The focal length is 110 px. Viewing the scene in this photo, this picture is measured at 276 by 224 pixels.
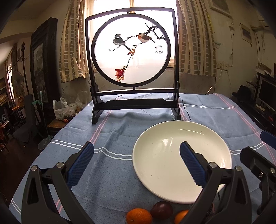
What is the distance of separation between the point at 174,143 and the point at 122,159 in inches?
5.98

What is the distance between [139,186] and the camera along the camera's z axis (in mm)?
186

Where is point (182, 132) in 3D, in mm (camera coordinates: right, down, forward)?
(146, 61, 309)

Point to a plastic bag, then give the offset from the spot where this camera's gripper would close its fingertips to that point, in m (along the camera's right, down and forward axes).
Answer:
[61,108], offset (-0.827, -0.086, 0.824)

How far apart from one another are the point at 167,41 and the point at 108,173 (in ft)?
1.53

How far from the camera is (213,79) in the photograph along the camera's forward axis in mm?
922

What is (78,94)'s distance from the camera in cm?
118.5

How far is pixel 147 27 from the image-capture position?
0.30 metres

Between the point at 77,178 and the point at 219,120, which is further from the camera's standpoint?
the point at 219,120

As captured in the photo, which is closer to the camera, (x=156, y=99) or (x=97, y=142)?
(x=97, y=142)

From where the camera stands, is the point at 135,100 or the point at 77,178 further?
the point at 135,100

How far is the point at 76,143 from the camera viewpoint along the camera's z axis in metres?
0.30

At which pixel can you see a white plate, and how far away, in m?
(203, 136), 0.278 m

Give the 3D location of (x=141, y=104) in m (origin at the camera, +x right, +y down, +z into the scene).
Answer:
(0.020, -0.037, 0.438)

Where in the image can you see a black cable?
[189, 116]

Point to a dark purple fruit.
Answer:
[161, 210]

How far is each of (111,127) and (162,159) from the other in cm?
21.1

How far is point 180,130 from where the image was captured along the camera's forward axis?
12.39 inches

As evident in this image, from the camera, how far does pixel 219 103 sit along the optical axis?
48.5 cm

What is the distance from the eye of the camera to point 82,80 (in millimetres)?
1146

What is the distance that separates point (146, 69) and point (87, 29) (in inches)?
11.69
